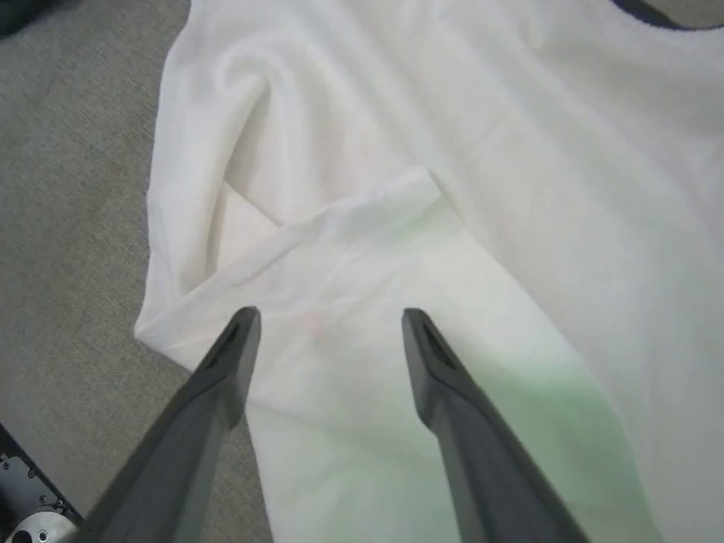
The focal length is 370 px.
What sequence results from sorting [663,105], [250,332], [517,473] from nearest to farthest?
1. [517,473]
2. [250,332]
3. [663,105]

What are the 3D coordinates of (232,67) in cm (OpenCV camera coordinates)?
(-5.4, -8.5, 15.1)

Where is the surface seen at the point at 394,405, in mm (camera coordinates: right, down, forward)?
(10, 45, 127)

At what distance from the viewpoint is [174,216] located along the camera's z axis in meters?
0.136

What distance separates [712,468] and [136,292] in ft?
0.718

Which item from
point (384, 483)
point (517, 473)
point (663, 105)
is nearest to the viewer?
point (517, 473)

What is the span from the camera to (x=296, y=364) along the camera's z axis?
0.129 meters

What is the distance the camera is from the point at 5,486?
0.355 meters

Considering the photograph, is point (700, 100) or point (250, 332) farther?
point (700, 100)

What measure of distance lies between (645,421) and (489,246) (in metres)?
0.074

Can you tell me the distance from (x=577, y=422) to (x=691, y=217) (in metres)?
0.085

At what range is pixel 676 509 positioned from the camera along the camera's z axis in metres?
0.125

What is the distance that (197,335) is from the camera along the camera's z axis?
0.442 ft

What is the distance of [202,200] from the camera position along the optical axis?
13.7cm

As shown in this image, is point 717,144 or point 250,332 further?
point 717,144

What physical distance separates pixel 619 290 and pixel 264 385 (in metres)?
0.125

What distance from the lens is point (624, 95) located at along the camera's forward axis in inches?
5.98

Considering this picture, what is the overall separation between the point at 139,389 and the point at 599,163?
20.2 cm

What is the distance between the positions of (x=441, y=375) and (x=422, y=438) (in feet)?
0.183

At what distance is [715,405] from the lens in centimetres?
12.8

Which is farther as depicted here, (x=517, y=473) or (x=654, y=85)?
(x=654, y=85)

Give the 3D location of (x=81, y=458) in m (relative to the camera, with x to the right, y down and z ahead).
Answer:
(-0.123, 0.082, 0.151)

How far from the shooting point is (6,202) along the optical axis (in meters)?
0.163
